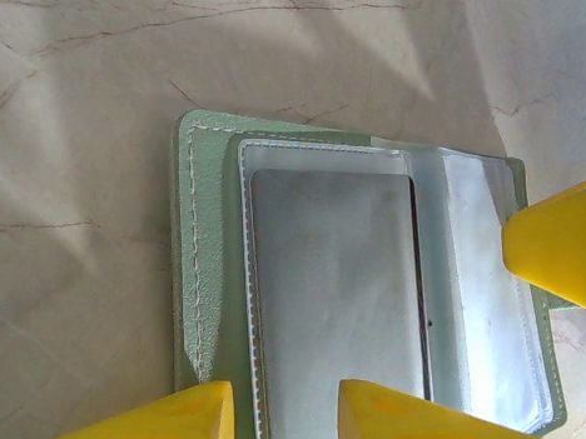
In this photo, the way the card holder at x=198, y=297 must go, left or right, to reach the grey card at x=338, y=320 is right.
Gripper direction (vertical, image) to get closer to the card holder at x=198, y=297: up.
